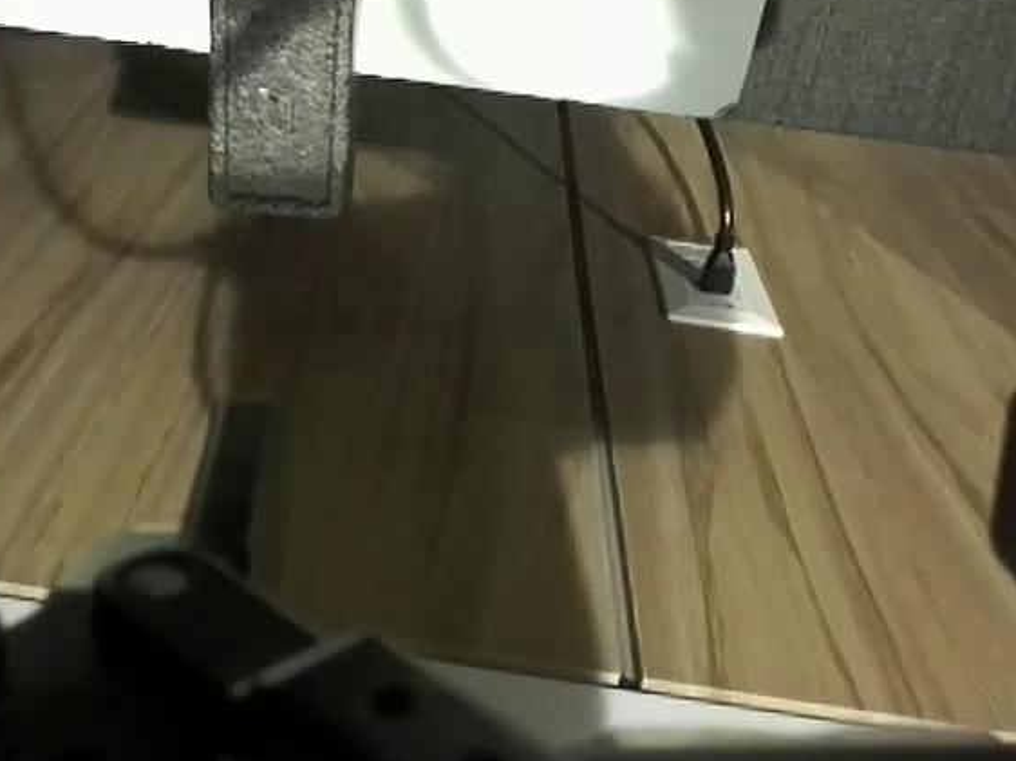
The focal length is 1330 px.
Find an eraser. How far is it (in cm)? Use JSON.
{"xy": [286, 33], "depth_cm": 43.2}
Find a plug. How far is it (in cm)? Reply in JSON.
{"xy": [724, 282], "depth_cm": 95.4}
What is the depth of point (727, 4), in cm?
44.8
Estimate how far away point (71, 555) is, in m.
0.64
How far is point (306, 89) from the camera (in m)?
0.44
